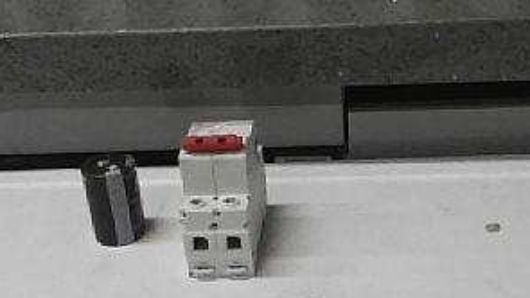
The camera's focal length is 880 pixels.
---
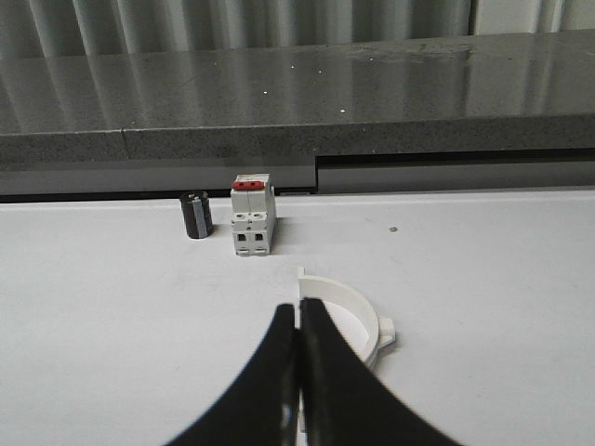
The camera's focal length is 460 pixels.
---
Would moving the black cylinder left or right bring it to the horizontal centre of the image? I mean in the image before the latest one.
Right

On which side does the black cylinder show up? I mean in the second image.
Left

